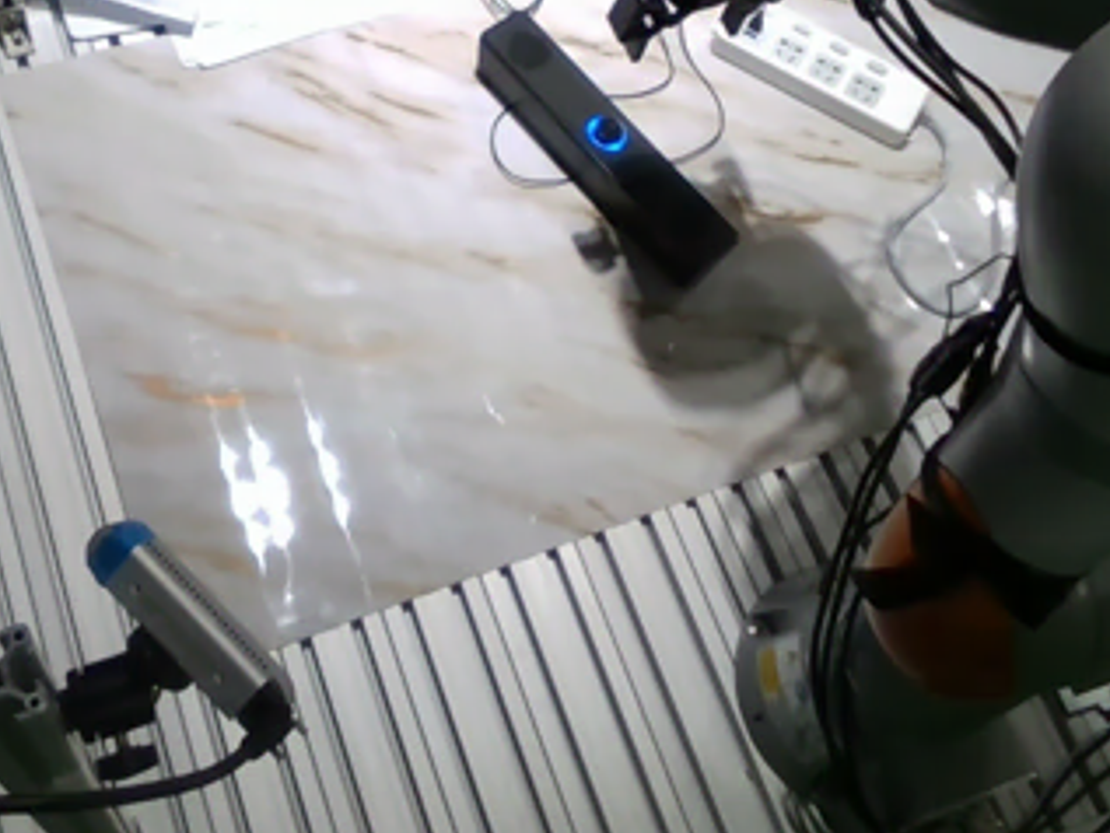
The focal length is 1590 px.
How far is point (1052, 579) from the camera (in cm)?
91.1
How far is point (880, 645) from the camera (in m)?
0.99
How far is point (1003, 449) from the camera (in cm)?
91.0
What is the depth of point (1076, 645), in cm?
95.0
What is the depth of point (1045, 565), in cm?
90.7
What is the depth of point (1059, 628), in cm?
93.6
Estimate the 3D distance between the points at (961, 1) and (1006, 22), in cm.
2.7
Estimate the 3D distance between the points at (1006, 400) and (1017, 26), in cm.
21.3
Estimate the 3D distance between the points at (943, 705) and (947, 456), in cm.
16.3
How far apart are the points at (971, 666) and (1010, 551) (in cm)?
9.0
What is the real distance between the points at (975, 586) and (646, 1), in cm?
51.3
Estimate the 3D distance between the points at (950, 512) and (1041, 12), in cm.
29.9
